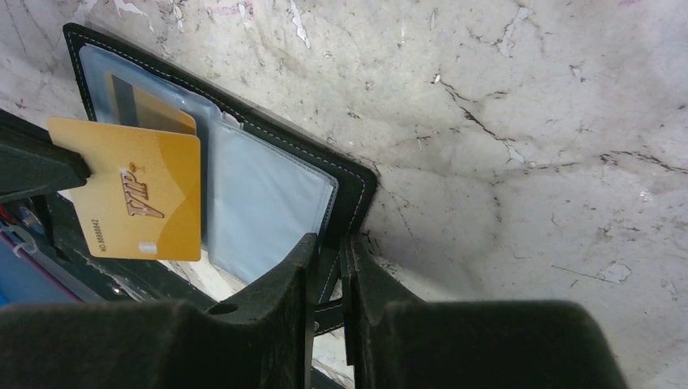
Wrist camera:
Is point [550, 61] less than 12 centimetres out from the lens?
Yes
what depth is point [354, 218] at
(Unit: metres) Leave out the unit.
0.140
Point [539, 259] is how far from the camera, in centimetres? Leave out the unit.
11.7
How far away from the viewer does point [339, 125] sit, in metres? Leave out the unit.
0.127
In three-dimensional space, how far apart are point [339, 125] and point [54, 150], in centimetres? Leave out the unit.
11.2
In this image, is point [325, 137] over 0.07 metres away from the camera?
Yes
